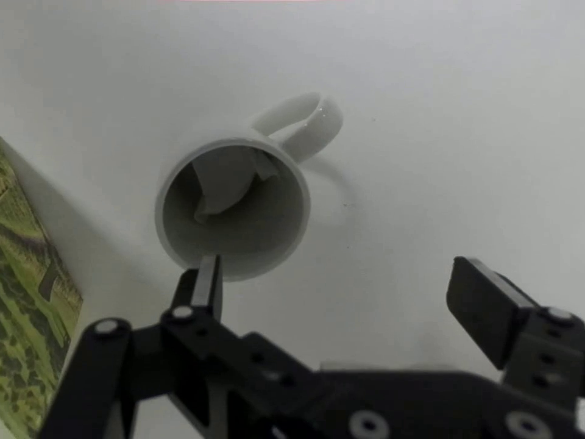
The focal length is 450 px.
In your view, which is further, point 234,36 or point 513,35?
point 513,35

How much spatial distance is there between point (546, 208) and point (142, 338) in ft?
1.226

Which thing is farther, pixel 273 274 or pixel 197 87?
pixel 273 274

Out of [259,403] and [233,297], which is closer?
[259,403]

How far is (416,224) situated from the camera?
360mm

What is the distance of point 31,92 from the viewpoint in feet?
0.823

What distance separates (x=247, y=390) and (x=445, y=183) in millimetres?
299

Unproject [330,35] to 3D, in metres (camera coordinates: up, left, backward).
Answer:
(0.116, -0.023, -0.284)

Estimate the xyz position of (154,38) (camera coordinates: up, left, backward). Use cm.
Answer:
(10.6, 8.1, -25.7)

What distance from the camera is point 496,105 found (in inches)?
13.21

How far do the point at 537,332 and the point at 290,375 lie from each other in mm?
71

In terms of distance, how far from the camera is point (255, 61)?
0.278 metres

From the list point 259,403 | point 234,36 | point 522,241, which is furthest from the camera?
point 522,241

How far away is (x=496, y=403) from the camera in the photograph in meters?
0.094

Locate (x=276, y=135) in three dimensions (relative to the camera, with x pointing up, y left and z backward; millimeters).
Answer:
(56, 11, -297)

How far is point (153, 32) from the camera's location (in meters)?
0.256

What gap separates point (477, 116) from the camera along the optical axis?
335 mm

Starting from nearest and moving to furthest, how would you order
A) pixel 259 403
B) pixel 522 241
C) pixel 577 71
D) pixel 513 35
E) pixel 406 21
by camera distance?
pixel 259 403, pixel 406 21, pixel 513 35, pixel 577 71, pixel 522 241

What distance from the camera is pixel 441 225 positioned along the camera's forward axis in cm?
36.7

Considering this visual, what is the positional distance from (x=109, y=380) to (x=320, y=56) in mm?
248

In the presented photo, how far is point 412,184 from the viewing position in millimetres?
344

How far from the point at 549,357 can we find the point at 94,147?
0.259 metres
